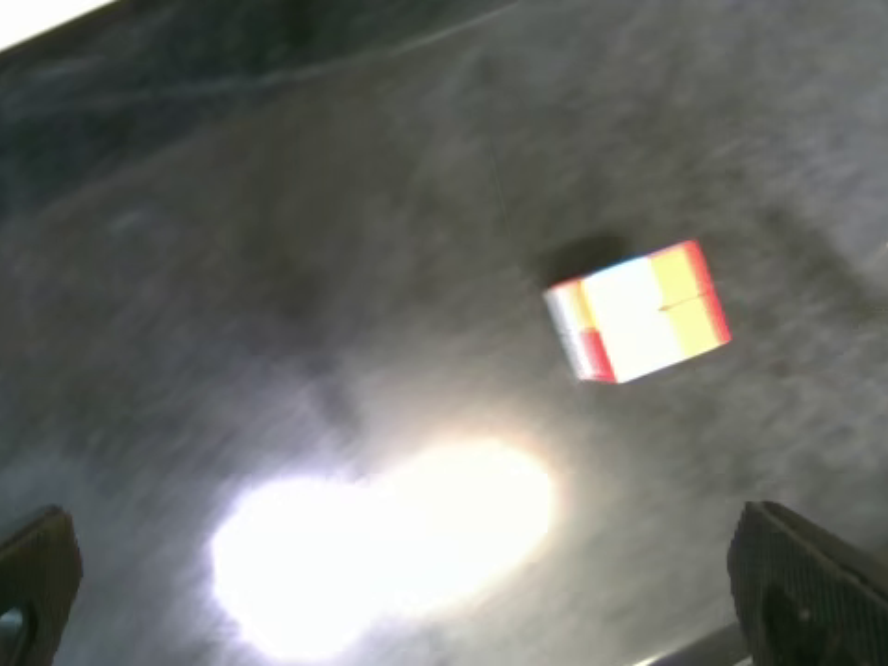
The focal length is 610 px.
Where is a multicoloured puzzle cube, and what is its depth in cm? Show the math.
Position in the image: (639, 313)
Endpoints: (619, 263), (655, 368)
Size in the image = sqrt((655 - 619)^2 + (368 - 263)^2) = 111 px
True size: about 5.1 cm
Distance from the camera = focal length * true size / size in the image = 610 * 5.1 / 111 = 28.0 cm
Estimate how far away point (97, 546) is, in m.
0.306
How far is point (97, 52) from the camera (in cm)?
30.8
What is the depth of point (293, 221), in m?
0.316
